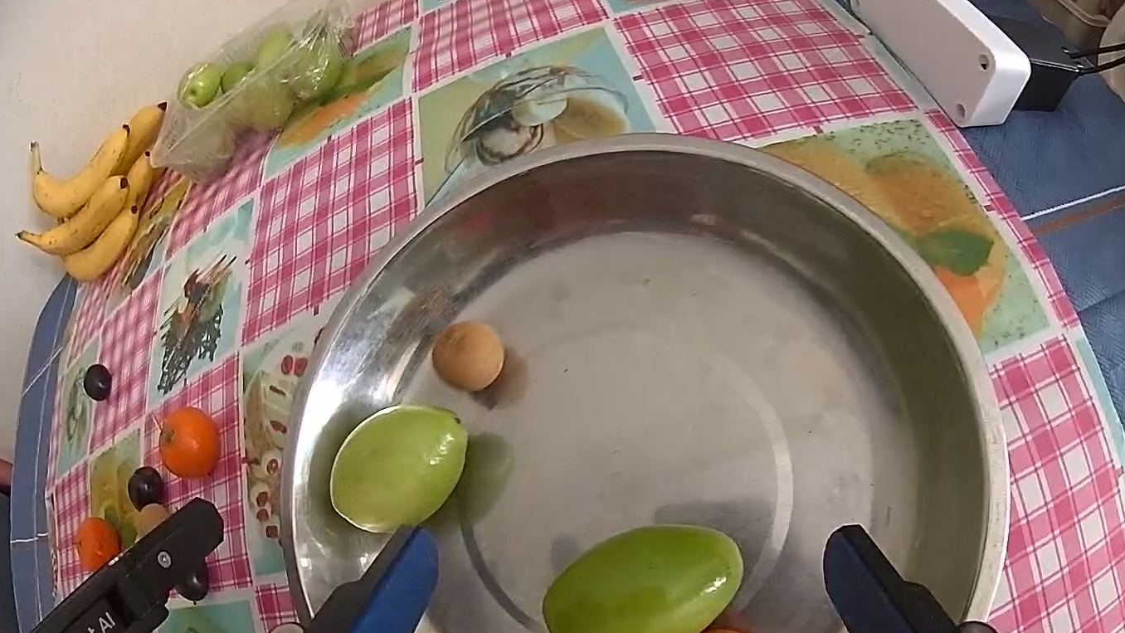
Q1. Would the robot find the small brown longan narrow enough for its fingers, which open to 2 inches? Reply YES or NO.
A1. YES.

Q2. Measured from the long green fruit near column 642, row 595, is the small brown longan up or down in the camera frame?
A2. Up.

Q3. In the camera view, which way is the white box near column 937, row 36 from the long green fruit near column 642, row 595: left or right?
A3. Right.

